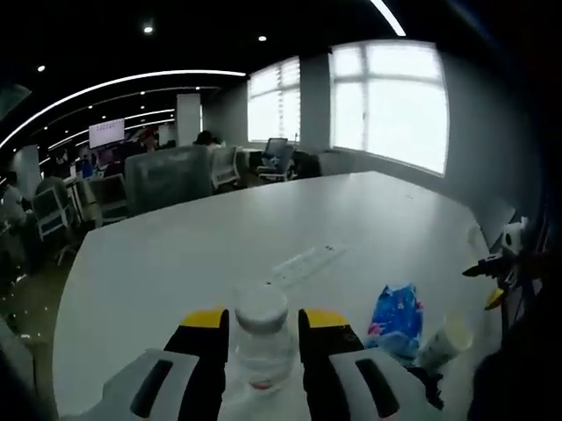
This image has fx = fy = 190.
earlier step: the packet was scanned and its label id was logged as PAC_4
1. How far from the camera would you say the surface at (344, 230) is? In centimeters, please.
49.7
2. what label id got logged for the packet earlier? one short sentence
the label id logged for the packet was PAC_4.
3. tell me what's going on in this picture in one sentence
a gripper with black and yellow fingers is at a clear bottle on a white table in an office with a dark ceiling and strip lights.
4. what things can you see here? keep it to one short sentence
there's a white table with a clear bottle between the gripper fingers, a blue packet, a white cup-like object, some office chairs and bright windows.
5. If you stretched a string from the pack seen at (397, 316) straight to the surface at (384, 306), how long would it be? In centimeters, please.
3.3
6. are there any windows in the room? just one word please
yes
